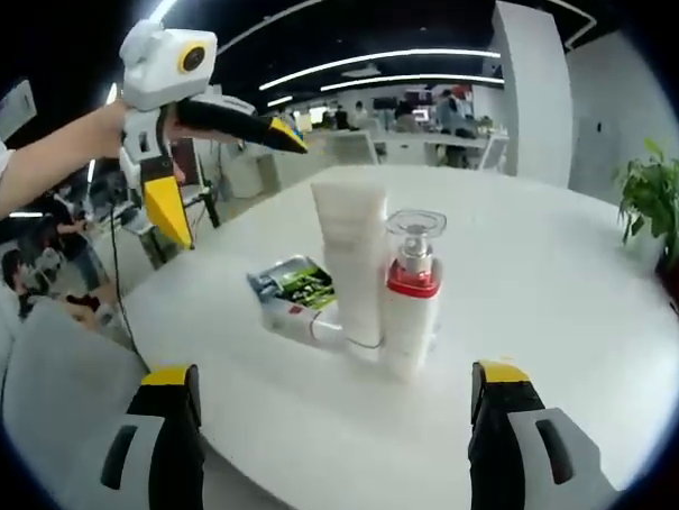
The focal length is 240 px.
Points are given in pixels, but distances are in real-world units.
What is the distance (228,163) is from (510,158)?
394.2 centimetres

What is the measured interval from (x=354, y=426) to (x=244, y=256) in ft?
1.39

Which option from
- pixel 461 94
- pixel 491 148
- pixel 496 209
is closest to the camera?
pixel 496 209

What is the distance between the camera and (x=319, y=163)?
2632 mm

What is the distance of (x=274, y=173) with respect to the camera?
127.98 inches

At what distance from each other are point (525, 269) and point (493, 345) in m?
0.19

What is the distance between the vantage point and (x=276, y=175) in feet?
9.82

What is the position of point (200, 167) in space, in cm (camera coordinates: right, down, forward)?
(-41.0, -26.1, 58.4)

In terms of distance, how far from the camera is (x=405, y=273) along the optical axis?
0.519 feet

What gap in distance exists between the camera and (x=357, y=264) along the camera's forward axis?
0.596 feet

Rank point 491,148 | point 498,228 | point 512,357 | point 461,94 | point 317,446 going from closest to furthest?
point 317,446, point 512,357, point 498,228, point 491,148, point 461,94

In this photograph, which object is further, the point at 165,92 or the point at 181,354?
the point at 181,354

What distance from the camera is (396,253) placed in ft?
0.53

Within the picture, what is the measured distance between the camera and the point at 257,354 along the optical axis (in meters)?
0.27

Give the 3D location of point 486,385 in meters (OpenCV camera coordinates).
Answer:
(0.058, 0.051, 0.070)

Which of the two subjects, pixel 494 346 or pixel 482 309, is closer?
pixel 494 346

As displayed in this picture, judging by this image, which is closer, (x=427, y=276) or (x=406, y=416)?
(x=427, y=276)

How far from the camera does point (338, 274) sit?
0.20 metres

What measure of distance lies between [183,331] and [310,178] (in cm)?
92.1

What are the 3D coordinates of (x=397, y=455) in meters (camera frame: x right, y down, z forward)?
(0.052, 0.175, 0.149)

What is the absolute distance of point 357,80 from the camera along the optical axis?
4.10 metres

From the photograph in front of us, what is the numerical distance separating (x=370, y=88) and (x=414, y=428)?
547.4 centimetres

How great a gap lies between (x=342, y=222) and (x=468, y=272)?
27.9cm
